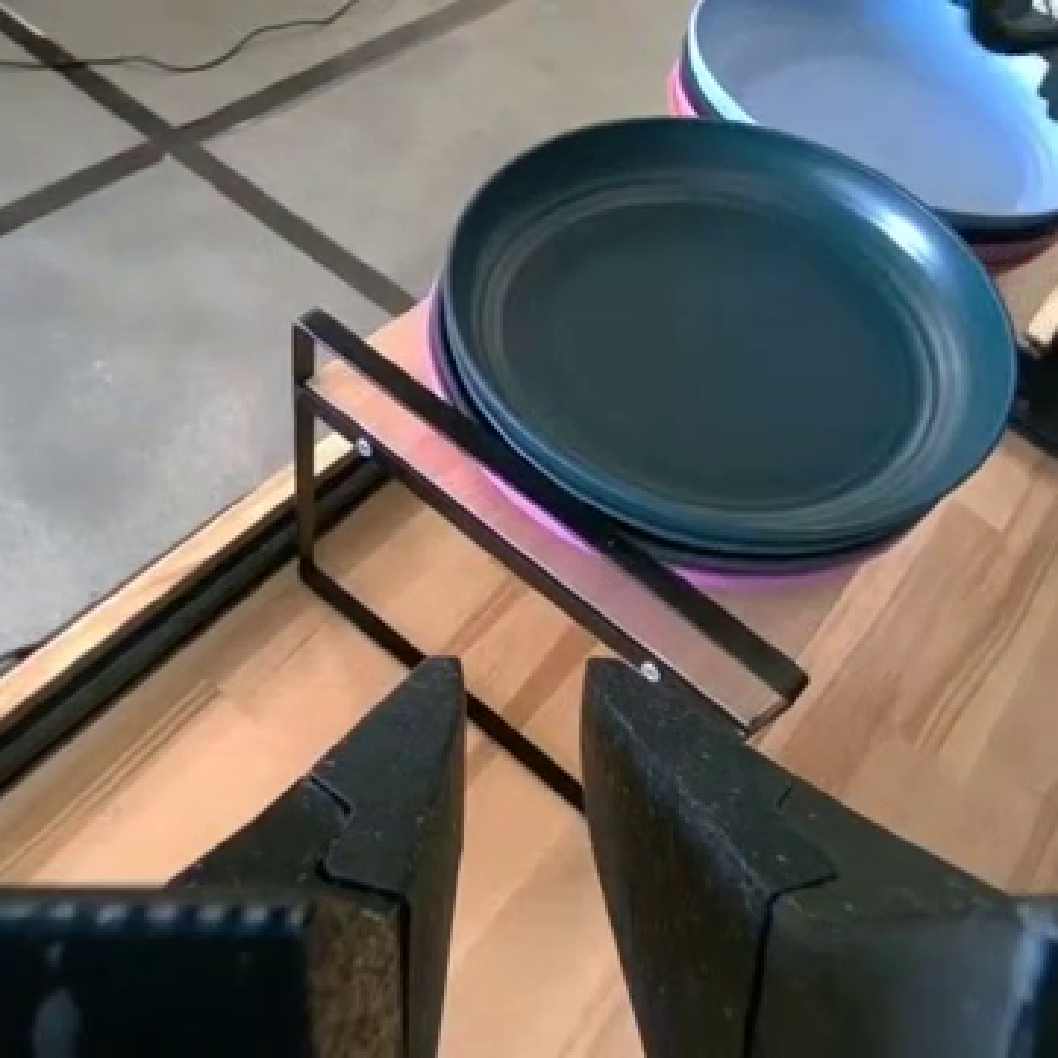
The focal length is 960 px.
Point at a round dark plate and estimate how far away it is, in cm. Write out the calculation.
Pixel: (730, 339)
Opposite edges: (469, 206), (978, 461)
Size in the image = sqrt((978 - 469)^2 + (461 - 206)^2) = 569 px
Physical size ≈ 19.5 cm
Depth = focal length * physical size / size in the image = 960 * 19.5 / 569 = 32.9 cm
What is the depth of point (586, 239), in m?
0.36
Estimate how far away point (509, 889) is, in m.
0.41
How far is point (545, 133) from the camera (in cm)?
233.7
